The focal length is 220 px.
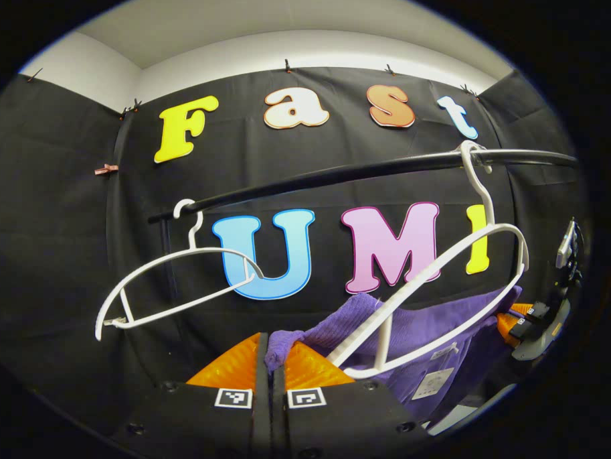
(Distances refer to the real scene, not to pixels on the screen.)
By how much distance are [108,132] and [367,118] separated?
1.170 metres

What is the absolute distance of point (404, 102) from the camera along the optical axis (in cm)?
67.7

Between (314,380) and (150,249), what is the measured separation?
0.832 metres

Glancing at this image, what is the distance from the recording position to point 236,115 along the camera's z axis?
67.4 centimetres

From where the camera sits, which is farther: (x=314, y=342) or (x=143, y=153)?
(x=143, y=153)

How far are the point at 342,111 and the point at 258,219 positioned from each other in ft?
1.809

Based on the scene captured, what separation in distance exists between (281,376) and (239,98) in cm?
93.0

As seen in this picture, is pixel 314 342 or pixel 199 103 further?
pixel 199 103

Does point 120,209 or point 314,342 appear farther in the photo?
point 120,209

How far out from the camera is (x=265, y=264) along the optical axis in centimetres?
66.1

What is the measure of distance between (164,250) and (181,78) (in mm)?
1063

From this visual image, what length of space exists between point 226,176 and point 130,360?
1044mm

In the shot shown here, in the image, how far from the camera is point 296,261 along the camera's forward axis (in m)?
0.660

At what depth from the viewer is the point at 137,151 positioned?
2.151ft

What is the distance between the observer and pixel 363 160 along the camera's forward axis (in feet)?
2.223

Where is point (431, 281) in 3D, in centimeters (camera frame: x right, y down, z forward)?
(46.7, 20.3, 66.1)

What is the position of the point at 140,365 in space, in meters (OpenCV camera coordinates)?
(-0.746, 0.756, 0.587)

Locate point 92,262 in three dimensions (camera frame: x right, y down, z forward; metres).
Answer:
(-0.831, 0.150, 0.524)

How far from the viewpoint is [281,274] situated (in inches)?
26.11

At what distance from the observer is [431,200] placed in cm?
66.0

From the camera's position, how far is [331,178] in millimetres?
216
